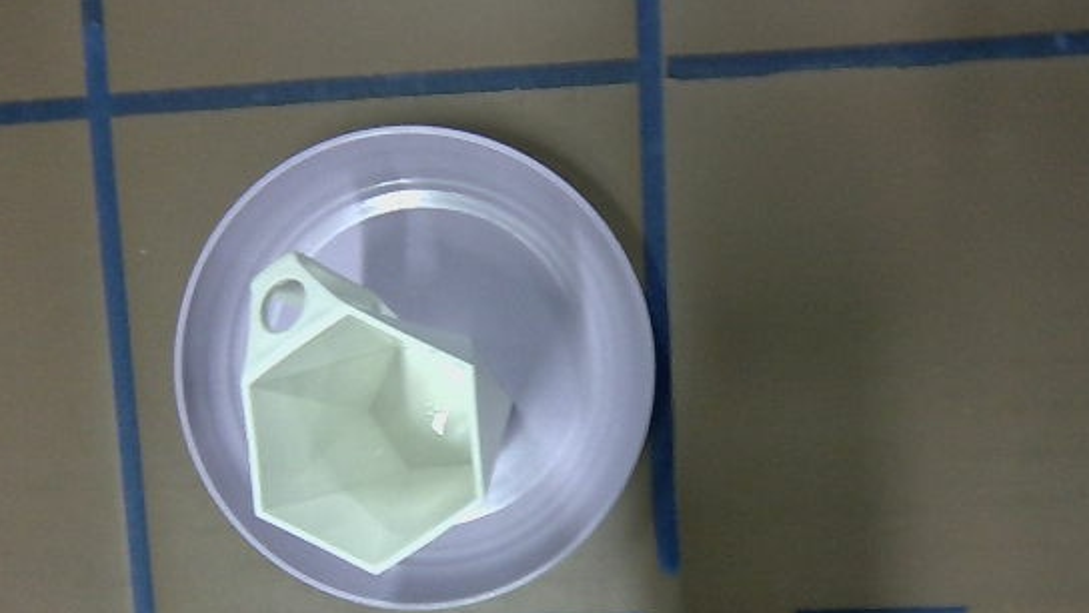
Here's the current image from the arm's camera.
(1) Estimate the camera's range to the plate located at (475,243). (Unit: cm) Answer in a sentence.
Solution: The distance between the lens and the plate located at (475,243) is 39.2 centimetres.
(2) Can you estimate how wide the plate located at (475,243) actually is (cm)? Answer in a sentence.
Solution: The plate located at (475,243) measures 20.0 centimetres across.
